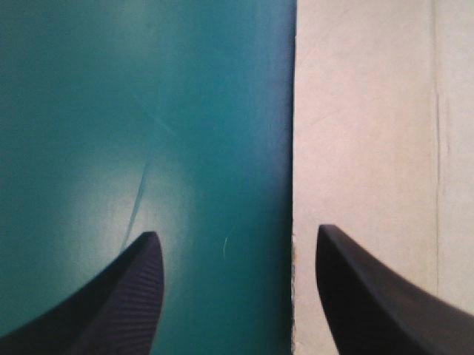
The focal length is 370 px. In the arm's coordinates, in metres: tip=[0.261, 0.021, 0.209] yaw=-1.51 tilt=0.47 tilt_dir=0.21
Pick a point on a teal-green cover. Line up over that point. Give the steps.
Teal-green cover: pixel (145, 109)
Where the gripper would land: (252, 223)
Error right in the image ≈ -0.079 m
Error up in the image ≈ 0.088 m
Image right, in the arm's axes = (cos(yaw), sin(yaw)) = (cos(-1.51), sin(-1.51)) = (0.061, -0.998)
Image up, in the arm's axes = (-sin(yaw), cos(yaw)) = (0.998, 0.061)
Move = error right · image right + error up · image up = -0.079 · (0.061, -0.998) + 0.088 · (0.998, 0.061) = (0.083, 0.084) m
Goal = tip + move = (0.261, 0.021) + (0.083, 0.084) = (0.344, 0.105) m
Length of the move = √(0.083² + 0.084²) = 0.118 m
Lined up to begin with (within 0.02 m)? 0.118 ≥ 0.02, so no
